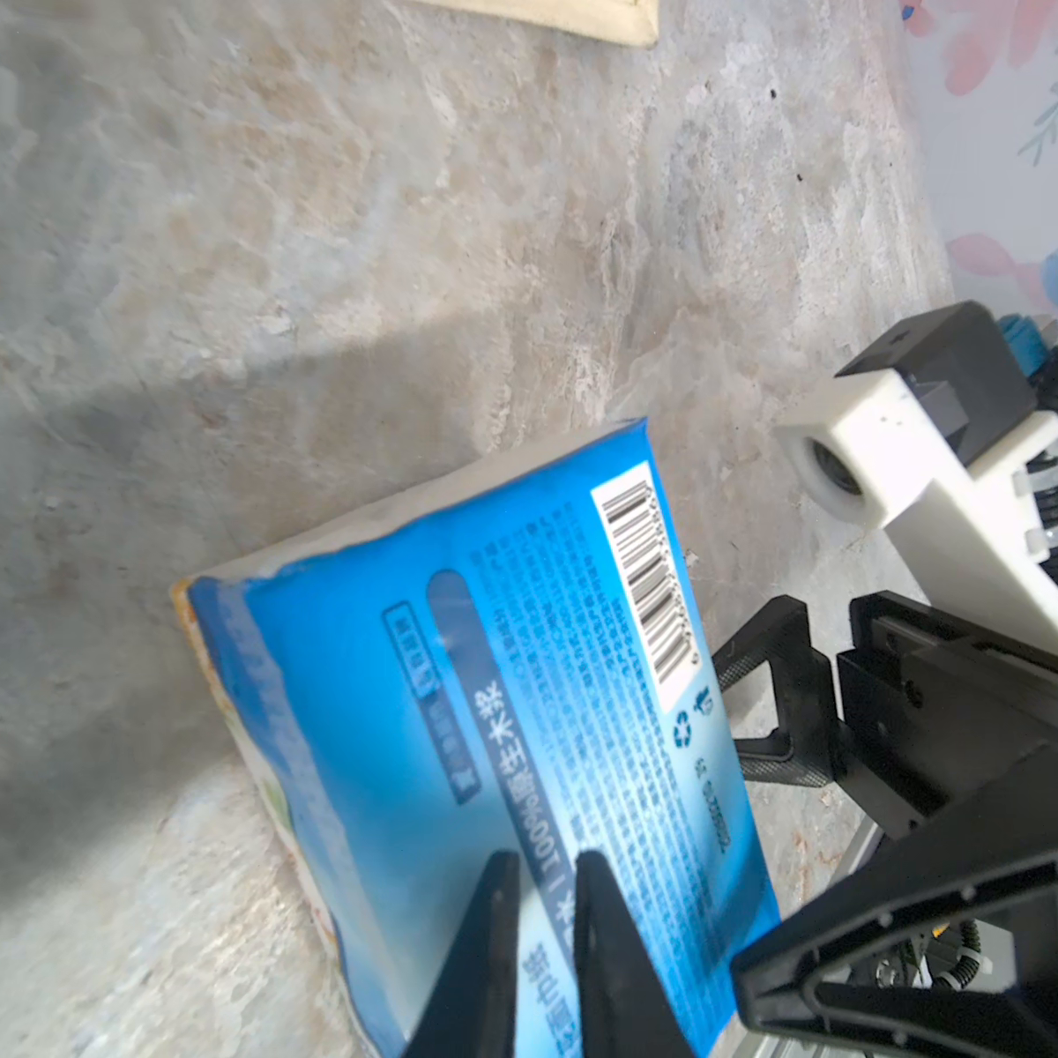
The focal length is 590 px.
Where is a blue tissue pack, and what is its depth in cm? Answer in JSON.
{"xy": [458, 670], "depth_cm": 9.4}
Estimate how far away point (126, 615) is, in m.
0.123
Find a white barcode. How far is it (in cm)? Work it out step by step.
Pixel: (629, 509)
Edges: (619, 475), (679, 696)
Apparent span = √((679 − 619)² + (696 − 475)²) = 229 px
True span ≈ 4.6 cm
Distance from the camera = focal length × true span ÷ apparent span = 590 × 4.6 ÷ 229 = 11.9 cm
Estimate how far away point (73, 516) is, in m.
0.119
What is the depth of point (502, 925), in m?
0.076
